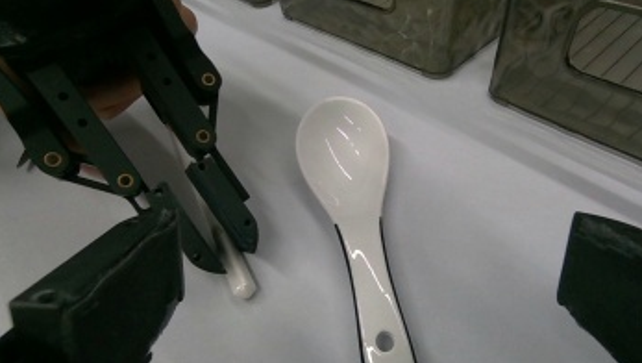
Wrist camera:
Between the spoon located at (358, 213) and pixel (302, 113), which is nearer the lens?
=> the spoon located at (358, 213)
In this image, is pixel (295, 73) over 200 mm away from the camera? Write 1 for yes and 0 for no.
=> 1
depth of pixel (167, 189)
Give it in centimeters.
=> 15.3 cm
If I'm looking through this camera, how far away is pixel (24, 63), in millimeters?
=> 138 mm
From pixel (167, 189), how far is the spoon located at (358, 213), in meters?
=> 0.077 m
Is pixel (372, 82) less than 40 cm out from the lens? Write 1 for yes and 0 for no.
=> 1
